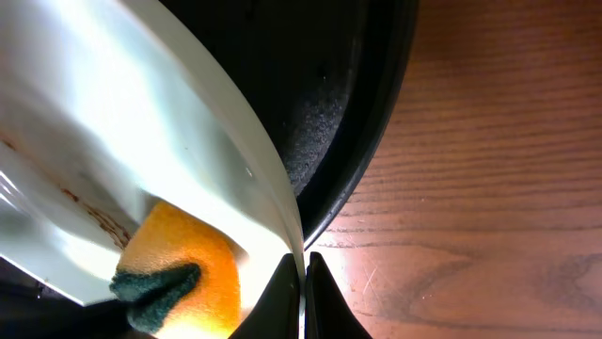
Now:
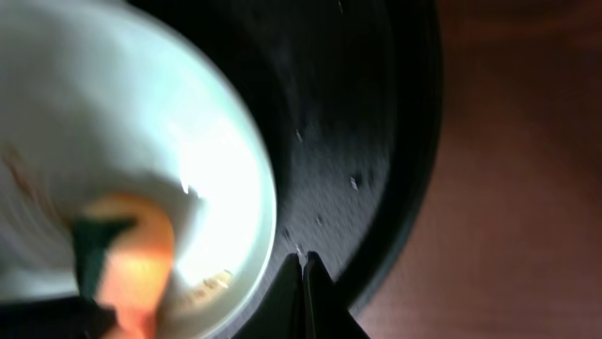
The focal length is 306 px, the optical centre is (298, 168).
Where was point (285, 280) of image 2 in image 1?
on the gripper
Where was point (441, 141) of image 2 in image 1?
[423, 13]
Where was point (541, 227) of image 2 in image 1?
[533, 112]
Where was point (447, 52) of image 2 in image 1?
out of view
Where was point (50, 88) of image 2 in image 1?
out of view
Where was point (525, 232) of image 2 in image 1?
[515, 119]
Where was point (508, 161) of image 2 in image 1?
[501, 34]
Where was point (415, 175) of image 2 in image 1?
[391, 58]
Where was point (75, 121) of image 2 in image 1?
out of view
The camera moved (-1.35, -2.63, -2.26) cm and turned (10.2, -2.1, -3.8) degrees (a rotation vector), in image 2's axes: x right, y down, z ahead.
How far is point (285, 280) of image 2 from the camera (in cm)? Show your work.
In image 1: it moves with the camera, so can't triangulate
Estimated depth ~ 7.5 cm
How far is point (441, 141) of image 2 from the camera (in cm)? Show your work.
In image 1: (423, 13)
Lens distortion: small
Corrected for the turn = (423, 13) rotated by (-10.2, 2.1, 3.8) degrees = (435, 83)
Parallax in y = 83 - 141 = -58 px
Pixels from centre = 83 - 168 = -85 px
Depth = (focal length * move down - pixels from centre * move ahead) / parallax = (306 * (-2.63) - (-85) * (-2.26)) / (-58) = (-804.78 - 192.1) / (-58) = -996.88 / (-58) = 17.2 cm
